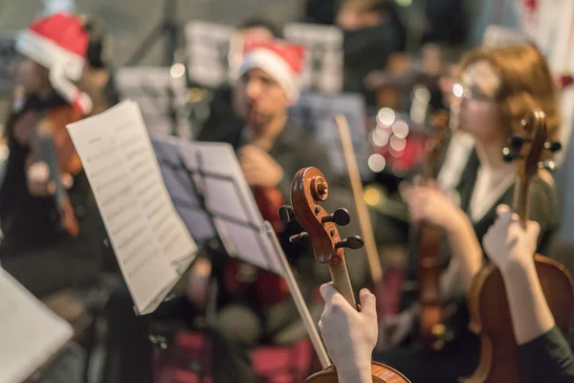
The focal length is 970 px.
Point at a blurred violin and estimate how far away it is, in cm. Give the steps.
Location: (430, 254)
Edges: (429, 349), (434, 116)
Size in the image = √((434 - 429)² + (349 - 116)²) = 233 px
Actual size ≈ 55.7 cm
Distance = focal length × actual size / size in the image = 970 × 55.7 / 233 = 231.9 cm
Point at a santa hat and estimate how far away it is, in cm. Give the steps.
Location: (59, 54)
Edges: (43, 17), (86, 113)
Size in the image = √((86 - 43)² + (113 - 17)²) = 105 px
Actual size ≈ 29.7 cm
Distance = focal length × actual size / size in the image = 970 × 29.7 / 105 = 274.4 cm
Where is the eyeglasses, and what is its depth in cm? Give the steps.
Location: (471, 93)
Edges: (452, 88), (496, 100)
Size in the image = √((496 - 452)² + (100 - 88)²) = 46 px
Actual size ≈ 10.0 cm
Distance = focal length × actual size / size in the image = 970 × 10.0 / 46 = 210.9 cm
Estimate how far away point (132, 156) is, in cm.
189.3
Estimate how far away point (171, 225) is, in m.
2.01
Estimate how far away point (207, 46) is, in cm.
404.3
